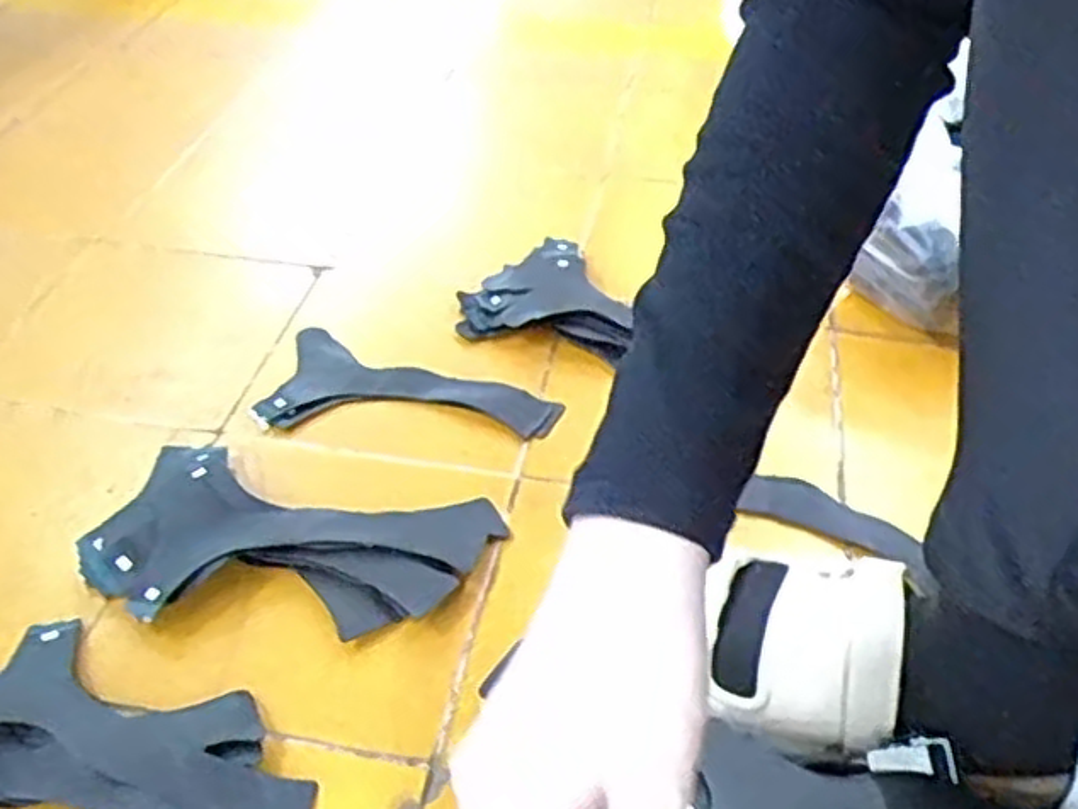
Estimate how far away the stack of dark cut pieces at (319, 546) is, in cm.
56.7
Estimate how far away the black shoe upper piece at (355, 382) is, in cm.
67.1
